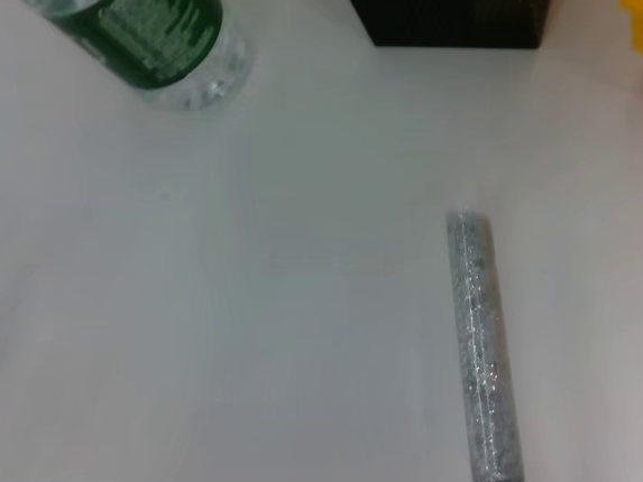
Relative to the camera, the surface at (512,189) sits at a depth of 25.0 cm.
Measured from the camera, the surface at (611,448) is 21.0 cm away.
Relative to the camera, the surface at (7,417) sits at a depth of 30.7 cm.
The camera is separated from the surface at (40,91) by 37.3 cm.
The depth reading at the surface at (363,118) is 28.6 cm.
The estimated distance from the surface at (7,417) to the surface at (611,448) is 24.8 cm.
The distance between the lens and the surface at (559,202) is 24.1 cm.
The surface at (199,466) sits 26.2 cm from the camera.
